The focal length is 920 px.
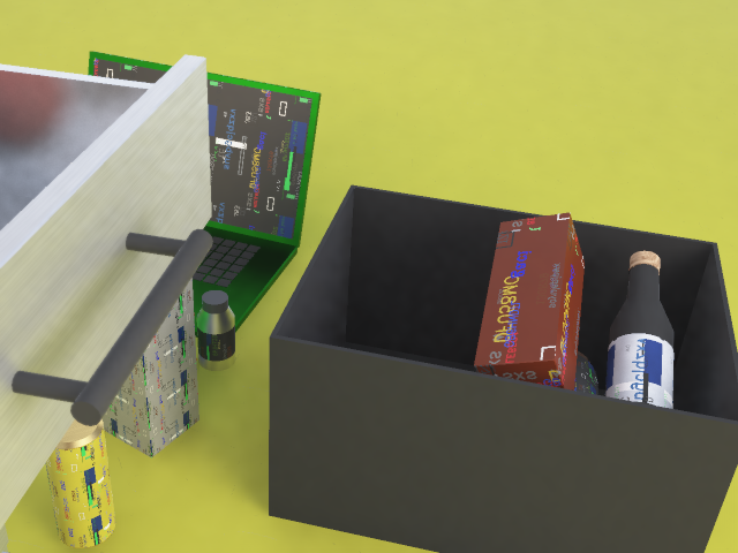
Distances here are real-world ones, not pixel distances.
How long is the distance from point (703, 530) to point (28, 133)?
24.97 inches

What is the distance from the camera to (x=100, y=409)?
0.315 metres

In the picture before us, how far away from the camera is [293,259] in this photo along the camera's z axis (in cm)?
131.5

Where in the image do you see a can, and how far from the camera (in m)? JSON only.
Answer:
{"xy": [82, 486], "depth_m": 0.820}

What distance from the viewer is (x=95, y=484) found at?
82.7 centimetres

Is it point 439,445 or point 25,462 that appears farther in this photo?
point 439,445

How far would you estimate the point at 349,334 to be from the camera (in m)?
1.148

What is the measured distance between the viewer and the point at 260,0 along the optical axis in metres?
2.337

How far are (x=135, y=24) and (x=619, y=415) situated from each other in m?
1.702

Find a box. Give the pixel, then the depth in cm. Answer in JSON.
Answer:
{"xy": [534, 303], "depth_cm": 83.0}

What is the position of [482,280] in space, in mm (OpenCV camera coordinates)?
(131, 5, 1064)

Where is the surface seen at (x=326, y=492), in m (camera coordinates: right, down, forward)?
(-0.040, 0.205, 0.878)

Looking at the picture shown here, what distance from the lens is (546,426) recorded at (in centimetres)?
77.9

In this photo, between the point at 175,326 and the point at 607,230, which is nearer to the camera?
the point at 175,326

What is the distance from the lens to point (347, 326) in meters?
1.142

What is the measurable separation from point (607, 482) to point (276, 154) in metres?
0.700

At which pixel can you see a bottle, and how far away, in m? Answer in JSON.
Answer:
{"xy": [216, 332], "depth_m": 1.065}

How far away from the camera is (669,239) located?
986mm

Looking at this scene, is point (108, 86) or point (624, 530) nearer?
point (108, 86)

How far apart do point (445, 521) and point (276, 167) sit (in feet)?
2.030
